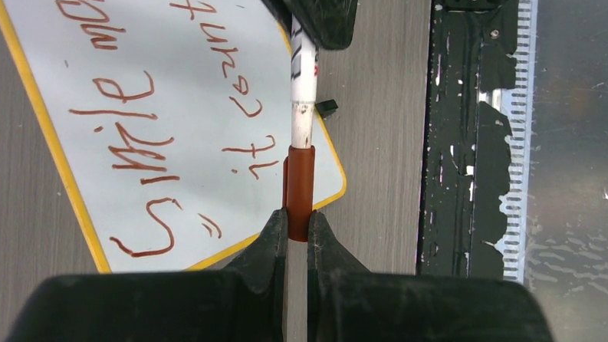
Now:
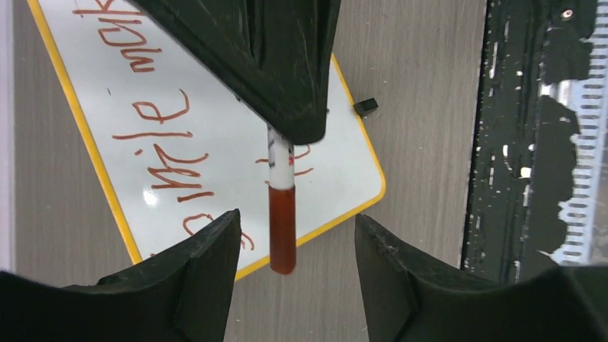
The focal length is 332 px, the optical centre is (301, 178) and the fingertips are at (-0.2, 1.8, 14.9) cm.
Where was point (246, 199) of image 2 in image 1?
[213, 186]
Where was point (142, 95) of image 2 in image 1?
[104, 72]
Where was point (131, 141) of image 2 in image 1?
[90, 117]
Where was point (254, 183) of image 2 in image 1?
[221, 171]
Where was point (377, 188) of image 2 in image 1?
[339, 185]
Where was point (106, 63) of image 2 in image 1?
[64, 35]
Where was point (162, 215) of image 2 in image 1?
[123, 196]
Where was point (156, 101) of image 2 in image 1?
[119, 80]
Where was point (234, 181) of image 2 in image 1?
[201, 167]
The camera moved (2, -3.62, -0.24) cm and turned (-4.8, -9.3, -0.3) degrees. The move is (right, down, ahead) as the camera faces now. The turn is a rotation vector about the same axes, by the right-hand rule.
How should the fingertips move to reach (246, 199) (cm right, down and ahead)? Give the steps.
Match in image 1: (213, 186)
Lens distortion: small
With the camera's turn undone = (213, 186) rotated by (4.8, 9.3, 0.3) degrees = (269, 158)
Parallax in y = 158 - 199 = -41 px
Pixels from centre = 158 - 178 = -20 px
Depth = (focal length * move down - pixels from centre * move ahead) / parallax = (332 * (-3.62) - (-20) * (-0.24)) / (-41) = (-1201.84 - 4.8) / (-41) = -1206.64 / (-41) = 29.4 cm
Right of the camera = (x - centre x) * depth / focal length = (246 - 301) * 29.4 / 332 = -4.9 cm
Down from the camera = (y - centre y) * depth / focal length = (199 - 178) * 29.4 / 332 = 1.9 cm
Offset = (right, down, depth) - fingertips = (-4.9, 1.9, 29.4) - (-0.2, 1.8, 14.9) = (-4.7, 0.1, 14.5) cm
If I closed now, would that point be between the fingertips? no
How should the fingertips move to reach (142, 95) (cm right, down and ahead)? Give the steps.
Match in image 1: (104, 72)
Lens distortion: small
With the camera's turn undone = (104, 72) rotated by (4.8, 9.3, 0.3) degrees = (167, 49)
Parallax in y = 49 - 95 = -46 px
Pixels from centre = 49 - 178 = -129 px
Depth = (focal length * move down - pixels from centre * move ahead) / parallax = (332 * (-3.62) - (-129) * (-0.24)) / (-46) = (-1201.84 - 30.96) / (-46) = -1232.8 / (-46) = 26.8 cm
Right of the camera = (x - centre x) * depth / focal length = (142 - 301) * 26.8 / 332 = -12.8 cm
Down from the camera = (y - centre y) * depth / focal length = (95 - 178) * 26.8 / 332 = -6.7 cm
Offset = (right, down, depth) - fingertips = (-12.8, -6.7, 26.8) - (-0.2, 1.8, 14.9) = (-12.6, -8.5, 11.9) cm
If I closed now, would that point be between the fingertips? no
